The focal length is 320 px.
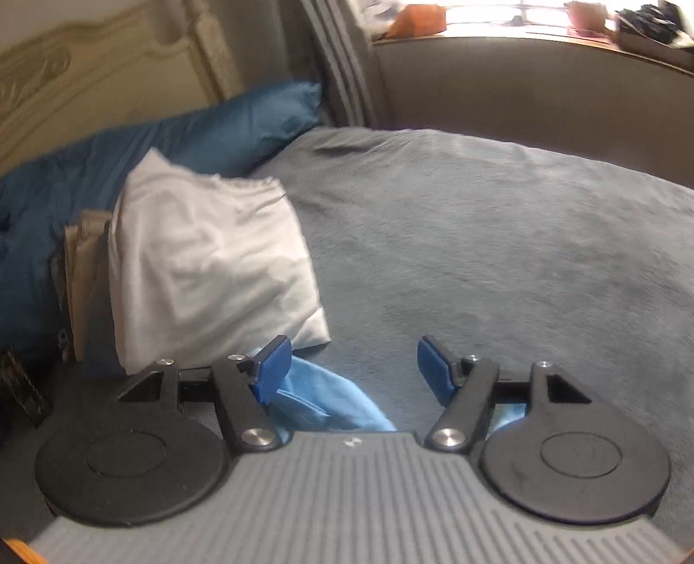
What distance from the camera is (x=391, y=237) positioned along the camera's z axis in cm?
41.7

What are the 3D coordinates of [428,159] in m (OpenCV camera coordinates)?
(0.131, -0.198, 0.537)

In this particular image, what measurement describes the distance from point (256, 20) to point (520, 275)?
136.8 cm

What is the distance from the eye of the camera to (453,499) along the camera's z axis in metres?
0.041

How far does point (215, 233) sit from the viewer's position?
0.359 metres

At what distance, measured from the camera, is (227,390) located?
0.071 m

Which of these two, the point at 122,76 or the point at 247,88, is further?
the point at 247,88

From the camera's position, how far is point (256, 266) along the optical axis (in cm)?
35.2

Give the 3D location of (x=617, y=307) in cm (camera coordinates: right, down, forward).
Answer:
(26.6, 3.6, 24.7)

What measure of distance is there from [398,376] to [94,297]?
1.290 feet

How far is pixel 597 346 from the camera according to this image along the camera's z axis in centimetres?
23.1

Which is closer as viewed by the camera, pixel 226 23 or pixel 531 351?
pixel 531 351

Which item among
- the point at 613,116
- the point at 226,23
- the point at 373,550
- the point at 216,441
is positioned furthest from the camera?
the point at 226,23

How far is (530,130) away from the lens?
39.44 inches

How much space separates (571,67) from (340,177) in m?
0.933

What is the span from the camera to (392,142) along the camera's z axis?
0.623 meters

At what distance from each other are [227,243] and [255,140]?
460 mm

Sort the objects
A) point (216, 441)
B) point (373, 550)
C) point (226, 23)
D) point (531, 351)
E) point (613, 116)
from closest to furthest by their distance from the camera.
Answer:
point (373, 550)
point (216, 441)
point (531, 351)
point (613, 116)
point (226, 23)

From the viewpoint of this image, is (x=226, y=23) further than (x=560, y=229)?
Yes

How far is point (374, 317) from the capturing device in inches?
13.18

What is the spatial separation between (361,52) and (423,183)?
3.581ft

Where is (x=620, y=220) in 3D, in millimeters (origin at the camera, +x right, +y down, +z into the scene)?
(351, -68, 317)

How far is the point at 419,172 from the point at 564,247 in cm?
27.3
